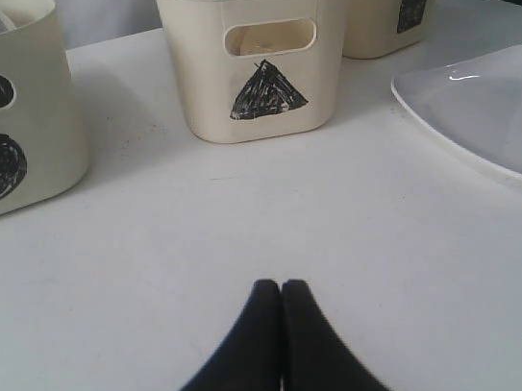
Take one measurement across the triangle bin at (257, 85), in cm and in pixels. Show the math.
Physical size ≈ 15.6 cm
Edges: (173, 61), (340, 61)
Apparent size = 340 - 173 = 167 px
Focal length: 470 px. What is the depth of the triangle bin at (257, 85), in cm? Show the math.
Distance = focal length · physical size / apparent size = 470 · 15.6 / 167 = 43.9 cm
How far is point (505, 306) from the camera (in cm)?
29.9
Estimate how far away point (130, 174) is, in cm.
43.4
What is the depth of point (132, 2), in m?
0.732
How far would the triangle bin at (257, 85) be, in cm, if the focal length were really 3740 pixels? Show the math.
Distance = focal length · physical size / apparent size = 3740 · 15.6 / 167 = 349.4 cm
